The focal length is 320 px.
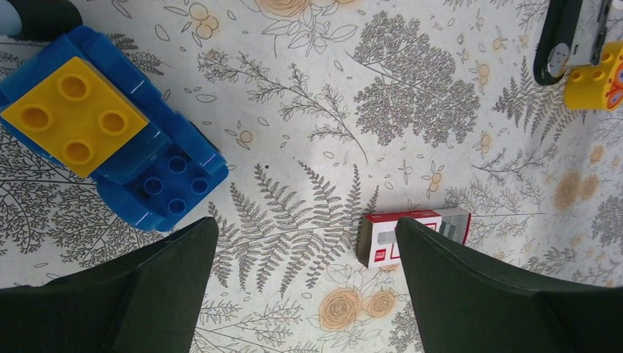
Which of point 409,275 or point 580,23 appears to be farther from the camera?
point 580,23

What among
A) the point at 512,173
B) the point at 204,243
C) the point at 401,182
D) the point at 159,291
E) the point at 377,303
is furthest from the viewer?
the point at 512,173

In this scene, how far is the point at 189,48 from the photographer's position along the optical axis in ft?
0.563

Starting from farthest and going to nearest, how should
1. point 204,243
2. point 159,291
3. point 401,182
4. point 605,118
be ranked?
point 605,118, point 401,182, point 204,243, point 159,291

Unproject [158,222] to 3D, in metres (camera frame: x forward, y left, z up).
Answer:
(0.163, 0.080, -0.022)

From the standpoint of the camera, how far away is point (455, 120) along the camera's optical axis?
0.259 metres

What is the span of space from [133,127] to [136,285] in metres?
0.066

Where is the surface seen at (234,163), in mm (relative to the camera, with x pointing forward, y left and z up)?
(196, 49, 10)

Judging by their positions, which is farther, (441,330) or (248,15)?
(248,15)

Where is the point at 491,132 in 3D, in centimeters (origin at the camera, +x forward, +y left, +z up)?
(27.8, -15.8, 4.2)

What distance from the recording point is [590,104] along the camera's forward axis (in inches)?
11.47

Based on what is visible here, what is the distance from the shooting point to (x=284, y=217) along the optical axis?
0.219 metres

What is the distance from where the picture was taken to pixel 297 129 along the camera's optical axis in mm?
207

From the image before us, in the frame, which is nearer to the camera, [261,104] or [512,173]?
[261,104]

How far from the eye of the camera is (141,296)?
0.270 ft

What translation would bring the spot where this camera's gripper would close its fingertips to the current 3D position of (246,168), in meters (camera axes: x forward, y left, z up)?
(0.051, 0.040, 0.026)

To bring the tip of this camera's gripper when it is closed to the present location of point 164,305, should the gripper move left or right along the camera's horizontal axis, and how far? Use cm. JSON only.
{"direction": "left", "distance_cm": 4.3}

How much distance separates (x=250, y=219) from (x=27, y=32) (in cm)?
14.0

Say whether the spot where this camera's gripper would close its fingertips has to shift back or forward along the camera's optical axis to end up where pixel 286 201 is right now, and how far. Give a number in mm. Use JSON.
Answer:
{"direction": "forward", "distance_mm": 67}

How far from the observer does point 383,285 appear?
10.66 inches

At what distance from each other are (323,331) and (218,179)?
0.525 ft

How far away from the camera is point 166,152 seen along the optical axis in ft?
0.524

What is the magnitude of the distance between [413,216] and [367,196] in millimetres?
43

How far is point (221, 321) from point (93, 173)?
0.425 feet

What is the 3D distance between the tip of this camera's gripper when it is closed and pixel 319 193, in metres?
0.077

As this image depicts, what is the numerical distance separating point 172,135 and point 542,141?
1.098ft

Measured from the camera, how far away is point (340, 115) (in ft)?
0.712
